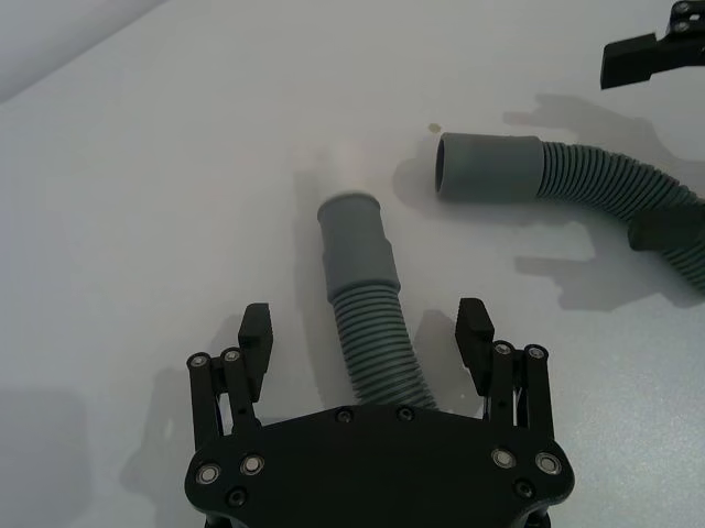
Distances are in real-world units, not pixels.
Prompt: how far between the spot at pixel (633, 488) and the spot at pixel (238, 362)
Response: Approximately 12.8 cm.

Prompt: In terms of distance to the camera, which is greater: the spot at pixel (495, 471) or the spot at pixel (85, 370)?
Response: The more distant is the spot at pixel (85, 370).

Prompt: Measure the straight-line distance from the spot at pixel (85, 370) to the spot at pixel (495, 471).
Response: It comes to 11.3 cm.

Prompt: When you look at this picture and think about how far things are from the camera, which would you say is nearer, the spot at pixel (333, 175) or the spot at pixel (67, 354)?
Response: The spot at pixel (67, 354) sits closer.

